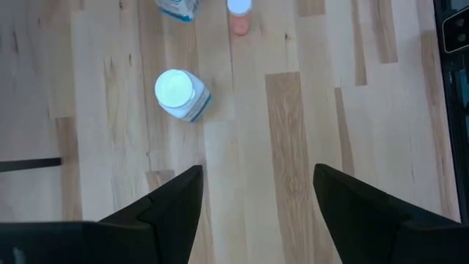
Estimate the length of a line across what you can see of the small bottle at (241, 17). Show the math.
True span ≈ 2.6 cm
Opposite edges: (229, 17), (250, 17)
Span in pixels = 250 − 229 = 21 px
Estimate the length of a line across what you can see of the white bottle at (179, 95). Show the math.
True span ≈ 4.6 cm
Opposite edges: (169, 112), (193, 75)
Span in pixels = √((193 − 169)² + (112 − 75)²) = 44 px
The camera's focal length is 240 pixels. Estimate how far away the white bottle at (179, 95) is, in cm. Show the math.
Depth = focal length × true span ÷ span in pixels = 240 × 4.6 ÷ 44 = 25.1 cm
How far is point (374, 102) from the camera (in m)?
0.31
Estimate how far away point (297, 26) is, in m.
0.32
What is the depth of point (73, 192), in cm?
32.1
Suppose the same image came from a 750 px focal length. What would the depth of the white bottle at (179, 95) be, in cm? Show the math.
Depth = focal length × true span ÷ span in pixels = 750 × 4.6 ÷ 44 = 78.4 cm
